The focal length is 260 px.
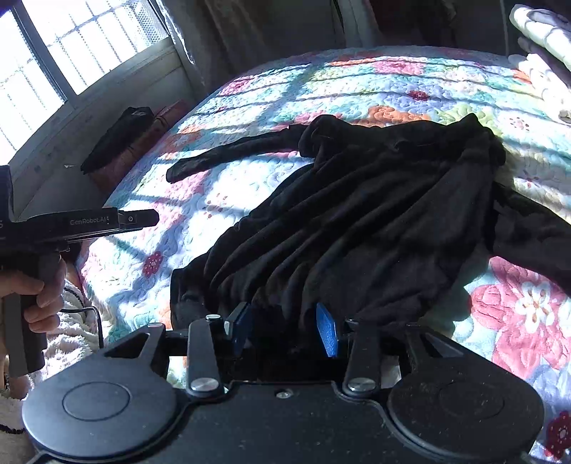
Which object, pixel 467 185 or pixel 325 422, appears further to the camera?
pixel 467 185

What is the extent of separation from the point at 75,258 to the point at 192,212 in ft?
1.502

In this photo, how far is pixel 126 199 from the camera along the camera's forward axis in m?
0.609

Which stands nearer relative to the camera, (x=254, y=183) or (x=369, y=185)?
(x=369, y=185)

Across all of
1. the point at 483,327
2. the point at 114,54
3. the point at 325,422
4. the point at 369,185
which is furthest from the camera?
the point at 114,54

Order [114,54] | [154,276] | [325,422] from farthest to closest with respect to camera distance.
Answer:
1. [114,54]
2. [154,276]
3. [325,422]

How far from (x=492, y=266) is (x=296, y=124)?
40.0 centimetres

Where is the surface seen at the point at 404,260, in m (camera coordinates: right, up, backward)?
(0.118, -0.011, -0.238)

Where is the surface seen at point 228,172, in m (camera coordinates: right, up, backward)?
(-0.098, 0.140, -0.465)

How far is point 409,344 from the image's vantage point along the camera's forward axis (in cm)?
7.4

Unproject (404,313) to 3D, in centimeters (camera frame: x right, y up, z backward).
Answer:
(9.5, -5.0, -18.7)

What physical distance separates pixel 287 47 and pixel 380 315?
1519 millimetres

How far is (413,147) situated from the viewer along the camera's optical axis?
1.016 feet

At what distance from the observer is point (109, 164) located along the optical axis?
70.1 cm

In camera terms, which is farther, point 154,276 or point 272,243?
point 154,276

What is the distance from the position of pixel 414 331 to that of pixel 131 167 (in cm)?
92.3

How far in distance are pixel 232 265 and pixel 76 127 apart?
1.071m

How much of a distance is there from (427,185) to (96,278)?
59.6 cm

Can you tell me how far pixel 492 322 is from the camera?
18.5 centimetres

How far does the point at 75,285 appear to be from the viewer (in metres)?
0.466

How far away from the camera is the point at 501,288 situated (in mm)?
195

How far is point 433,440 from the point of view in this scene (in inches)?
1.39

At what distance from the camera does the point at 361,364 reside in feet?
0.212
